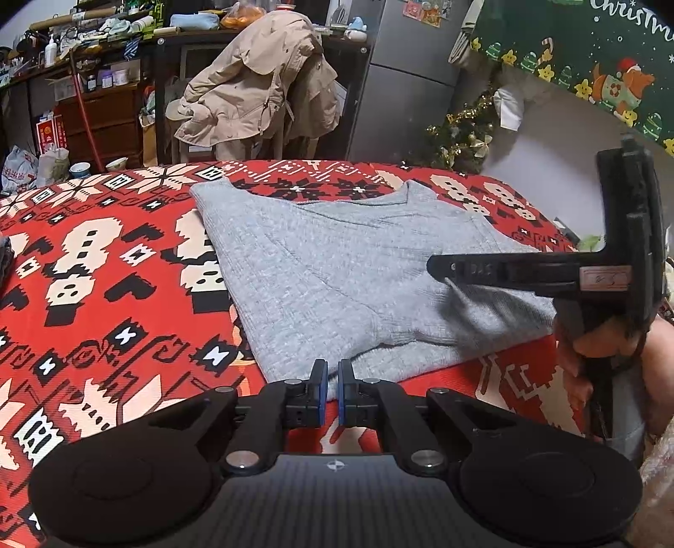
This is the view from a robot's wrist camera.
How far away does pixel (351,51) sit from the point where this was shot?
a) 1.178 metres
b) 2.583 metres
a
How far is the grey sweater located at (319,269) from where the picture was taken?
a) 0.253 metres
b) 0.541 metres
a
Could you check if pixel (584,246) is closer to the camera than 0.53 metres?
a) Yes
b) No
b
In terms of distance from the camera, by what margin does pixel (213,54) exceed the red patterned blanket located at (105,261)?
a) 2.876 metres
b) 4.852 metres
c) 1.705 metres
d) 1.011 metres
d
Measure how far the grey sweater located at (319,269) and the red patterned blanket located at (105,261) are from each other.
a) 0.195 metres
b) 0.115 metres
a
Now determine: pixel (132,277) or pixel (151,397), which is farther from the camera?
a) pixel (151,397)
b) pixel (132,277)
b
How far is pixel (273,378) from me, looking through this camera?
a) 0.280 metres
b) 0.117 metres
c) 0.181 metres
c
